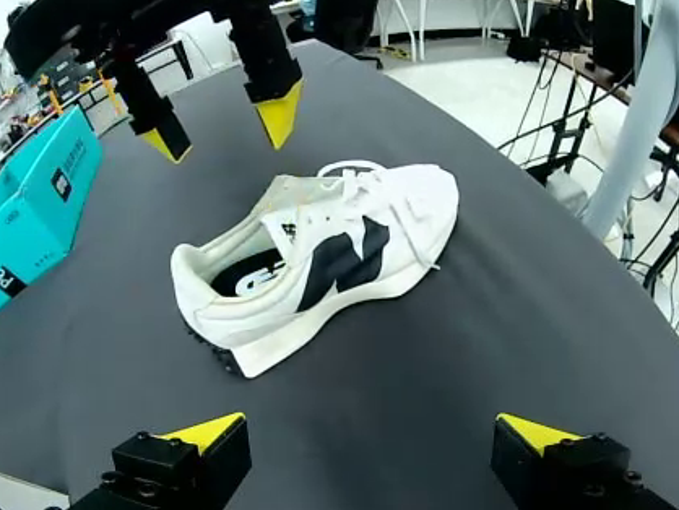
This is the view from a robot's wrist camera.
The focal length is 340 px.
Prompt: Estimate depth: the shoe at (x=327, y=242). Answer in m.
Response: about 0.250 m

Prompt: Would the shoe at (x=327, y=242) make it through a 0.27 m-wide passage? (Y/N)
Response: Y

